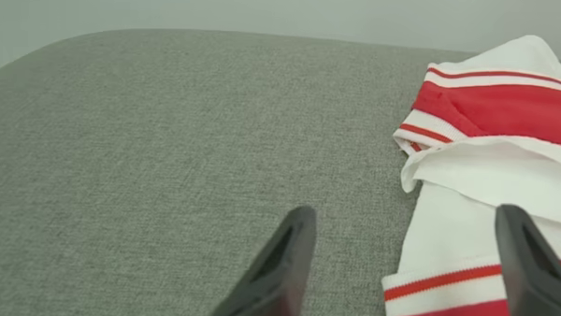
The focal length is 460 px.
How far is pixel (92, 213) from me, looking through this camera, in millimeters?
212 mm
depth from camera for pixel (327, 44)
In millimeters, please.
379 mm
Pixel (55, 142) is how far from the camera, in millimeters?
264 mm
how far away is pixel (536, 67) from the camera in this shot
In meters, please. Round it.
0.28 m
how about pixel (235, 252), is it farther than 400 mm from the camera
no
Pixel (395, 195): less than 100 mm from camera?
no
